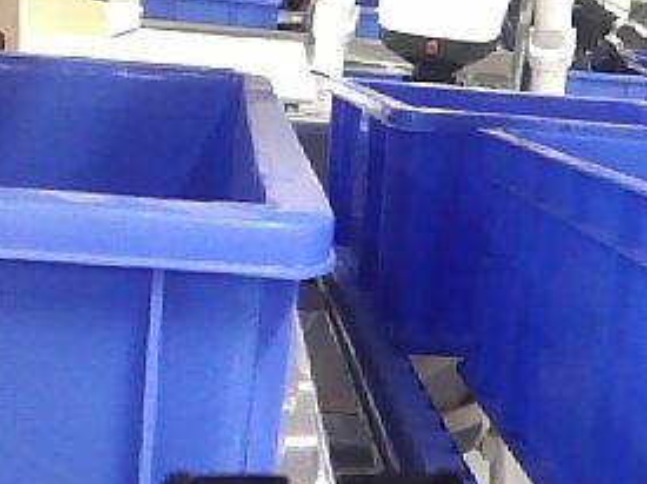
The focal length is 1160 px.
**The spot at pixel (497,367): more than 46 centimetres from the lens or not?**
Yes.

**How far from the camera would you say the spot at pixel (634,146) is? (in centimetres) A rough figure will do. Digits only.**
73

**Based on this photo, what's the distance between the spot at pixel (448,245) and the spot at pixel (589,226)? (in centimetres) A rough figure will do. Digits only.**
26

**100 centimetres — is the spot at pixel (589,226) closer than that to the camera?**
Yes.

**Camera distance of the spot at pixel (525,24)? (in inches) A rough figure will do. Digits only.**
91

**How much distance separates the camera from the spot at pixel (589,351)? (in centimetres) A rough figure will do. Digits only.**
50

